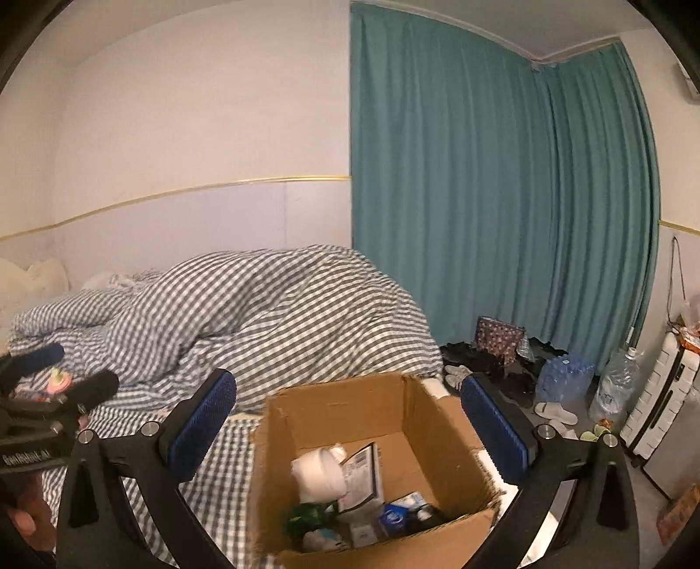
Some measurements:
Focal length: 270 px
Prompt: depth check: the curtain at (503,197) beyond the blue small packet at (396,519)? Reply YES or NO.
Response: YES.

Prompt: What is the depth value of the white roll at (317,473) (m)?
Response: 0.289 m.

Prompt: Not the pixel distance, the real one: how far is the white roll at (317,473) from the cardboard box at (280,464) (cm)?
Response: 6.1 cm.

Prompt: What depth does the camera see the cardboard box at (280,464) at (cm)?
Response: 31.4 cm.

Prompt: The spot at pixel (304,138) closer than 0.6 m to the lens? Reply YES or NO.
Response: NO.

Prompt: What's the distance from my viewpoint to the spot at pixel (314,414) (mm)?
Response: 419 mm.

